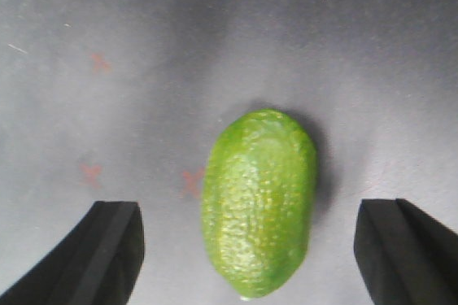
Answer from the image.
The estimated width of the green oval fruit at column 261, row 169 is 47 millimeters.
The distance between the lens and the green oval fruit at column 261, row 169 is 162 millimeters.
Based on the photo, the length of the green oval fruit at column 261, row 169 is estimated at 81 millimeters.
